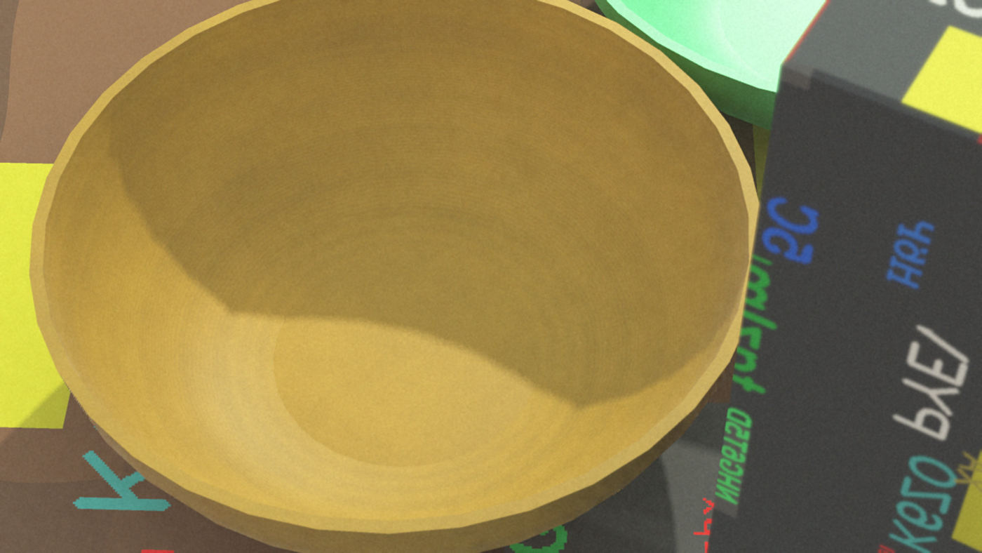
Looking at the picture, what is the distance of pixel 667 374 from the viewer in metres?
0.446

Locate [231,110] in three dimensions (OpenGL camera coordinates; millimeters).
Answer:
(-65, 42, -486)

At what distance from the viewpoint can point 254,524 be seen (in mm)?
389

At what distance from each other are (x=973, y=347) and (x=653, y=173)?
22.6 cm

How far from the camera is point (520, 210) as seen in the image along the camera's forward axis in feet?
1.621

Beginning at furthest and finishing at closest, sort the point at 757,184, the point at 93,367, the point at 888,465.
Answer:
1. the point at 757,184
2. the point at 93,367
3. the point at 888,465

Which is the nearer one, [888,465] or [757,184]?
[888,465]

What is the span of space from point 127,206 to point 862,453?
23.8 cm

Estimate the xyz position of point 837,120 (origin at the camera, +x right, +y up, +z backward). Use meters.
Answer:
(0.043, 0.019, -0.236)

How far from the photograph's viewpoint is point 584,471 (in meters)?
0.435

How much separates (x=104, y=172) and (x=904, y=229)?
0.858ft

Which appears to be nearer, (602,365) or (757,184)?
(602,365)

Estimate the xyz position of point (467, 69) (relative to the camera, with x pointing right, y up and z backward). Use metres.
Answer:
(-0.006, 0.053, -0.495)

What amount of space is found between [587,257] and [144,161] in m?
0.112

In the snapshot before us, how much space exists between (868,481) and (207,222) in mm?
239

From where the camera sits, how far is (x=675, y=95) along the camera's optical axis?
46.3 centimetres

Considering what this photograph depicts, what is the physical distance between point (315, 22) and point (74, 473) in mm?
127

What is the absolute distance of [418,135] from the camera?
50.0cm

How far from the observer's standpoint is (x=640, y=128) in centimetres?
47.6

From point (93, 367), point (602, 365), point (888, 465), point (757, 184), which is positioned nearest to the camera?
point (888, 465)

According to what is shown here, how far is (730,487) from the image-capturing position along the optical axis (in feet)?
1.003

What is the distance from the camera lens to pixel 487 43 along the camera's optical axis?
49.0cm
